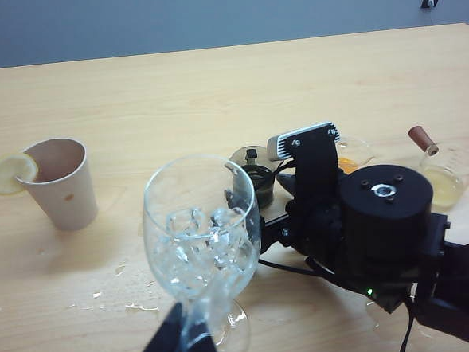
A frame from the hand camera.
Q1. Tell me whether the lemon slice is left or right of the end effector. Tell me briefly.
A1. Left!

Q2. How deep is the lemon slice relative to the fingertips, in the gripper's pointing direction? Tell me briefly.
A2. Still 257 mm.

